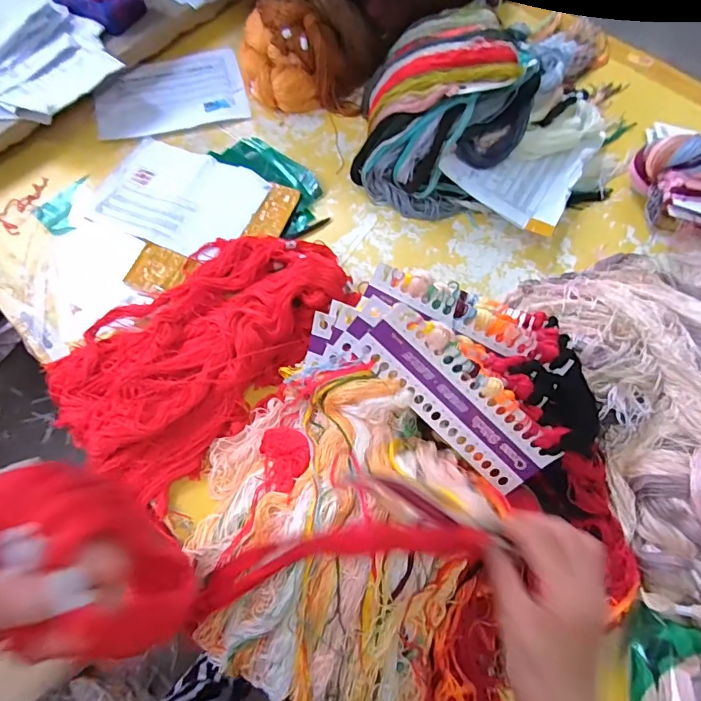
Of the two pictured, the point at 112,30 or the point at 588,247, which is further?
the point at 112,30

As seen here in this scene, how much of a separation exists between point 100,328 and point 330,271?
35.7 cm

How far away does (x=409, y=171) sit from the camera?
2.410 ft

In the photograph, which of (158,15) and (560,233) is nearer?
(560,233)

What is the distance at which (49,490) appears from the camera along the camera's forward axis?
0.199 m

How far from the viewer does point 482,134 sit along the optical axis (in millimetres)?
726

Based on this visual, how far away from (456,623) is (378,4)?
956 millimetres

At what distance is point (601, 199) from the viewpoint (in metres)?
0.785

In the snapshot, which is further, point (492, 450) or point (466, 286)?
point (466, 286)

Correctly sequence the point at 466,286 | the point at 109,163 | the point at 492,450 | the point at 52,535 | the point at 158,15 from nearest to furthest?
the point at 52,535
the point at 492,450
the point at 466,286
the point at 109,163
the point at 158,15

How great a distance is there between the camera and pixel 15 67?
0.828 meters

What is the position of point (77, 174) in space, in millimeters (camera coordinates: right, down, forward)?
(-493, -318, 820)

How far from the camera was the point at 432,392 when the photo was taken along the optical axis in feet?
1.641

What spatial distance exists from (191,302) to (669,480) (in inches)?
26.12

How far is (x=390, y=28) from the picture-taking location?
83.6cm

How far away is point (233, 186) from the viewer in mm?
799

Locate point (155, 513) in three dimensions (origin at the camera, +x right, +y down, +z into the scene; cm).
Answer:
(-24.8, 20.7, 57.9)

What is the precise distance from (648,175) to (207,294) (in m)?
0.731

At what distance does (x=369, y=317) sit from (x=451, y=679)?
39.8 centimetres

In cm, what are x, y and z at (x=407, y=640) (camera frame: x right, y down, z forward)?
(6.1, 30.9, 48.6)

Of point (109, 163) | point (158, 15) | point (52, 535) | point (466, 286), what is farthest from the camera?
point (158, 15)

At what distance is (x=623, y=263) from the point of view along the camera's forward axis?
2.259 feet

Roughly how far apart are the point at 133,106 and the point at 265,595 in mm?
914
